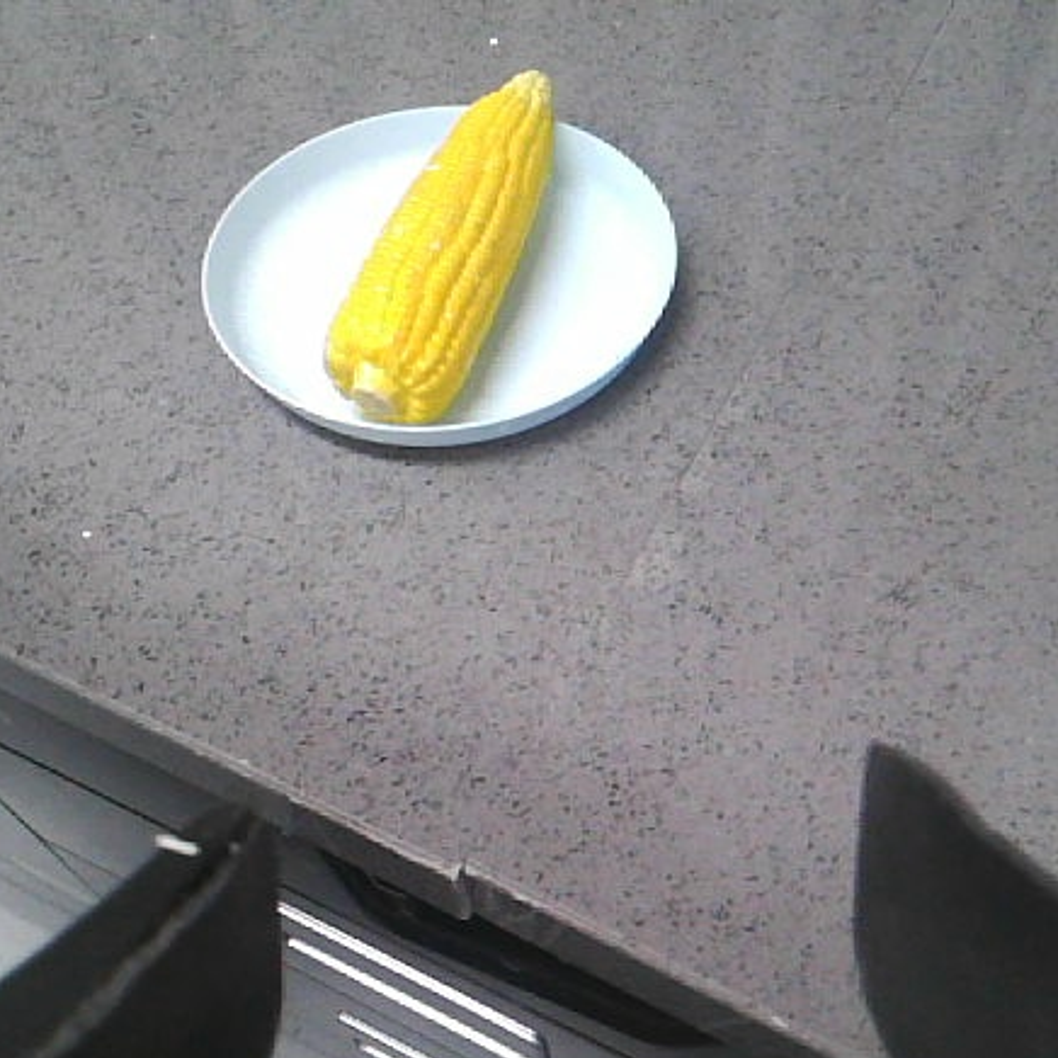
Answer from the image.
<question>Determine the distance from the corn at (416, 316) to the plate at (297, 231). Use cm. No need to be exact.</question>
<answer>About 12cm</answer>
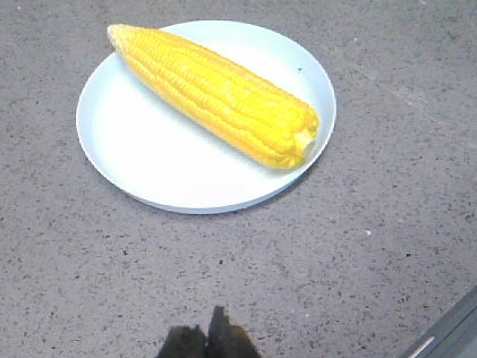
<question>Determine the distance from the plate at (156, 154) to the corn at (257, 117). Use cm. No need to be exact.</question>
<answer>About 8cm</answer>
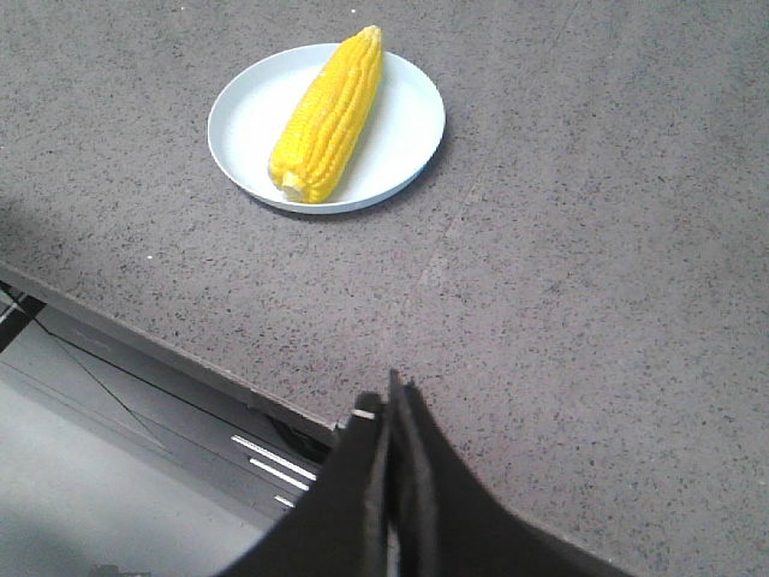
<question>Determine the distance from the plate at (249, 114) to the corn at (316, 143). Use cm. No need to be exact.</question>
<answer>About 11cm</answer>
